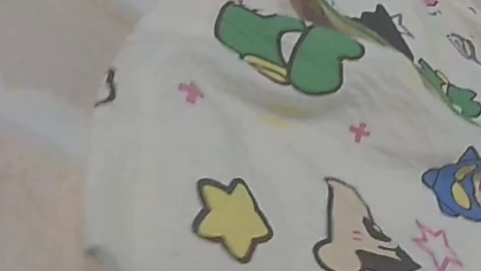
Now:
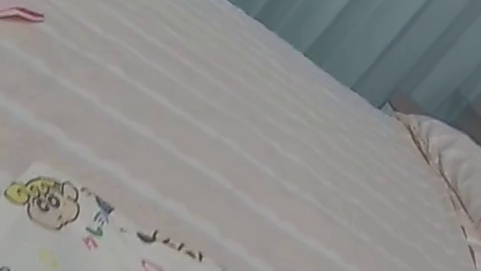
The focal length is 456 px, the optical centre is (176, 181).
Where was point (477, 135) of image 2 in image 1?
out of view
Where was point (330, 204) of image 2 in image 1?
out of view
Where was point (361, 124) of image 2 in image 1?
out of view
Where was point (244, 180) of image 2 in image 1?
out of view
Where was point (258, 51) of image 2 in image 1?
out of view
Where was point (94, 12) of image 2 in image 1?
out of view
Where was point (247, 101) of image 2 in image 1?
out of view
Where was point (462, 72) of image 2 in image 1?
out of view
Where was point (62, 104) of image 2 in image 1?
out of view
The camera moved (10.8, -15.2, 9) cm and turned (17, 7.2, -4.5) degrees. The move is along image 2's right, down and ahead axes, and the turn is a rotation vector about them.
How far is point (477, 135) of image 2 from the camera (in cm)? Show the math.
In image 1: out of view, so can't triangulate
Depth ≈ 134.7 cm
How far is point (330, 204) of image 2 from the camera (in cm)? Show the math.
In image 1: out of view, so can't triangulate
Depth ≈ 53.2 cm
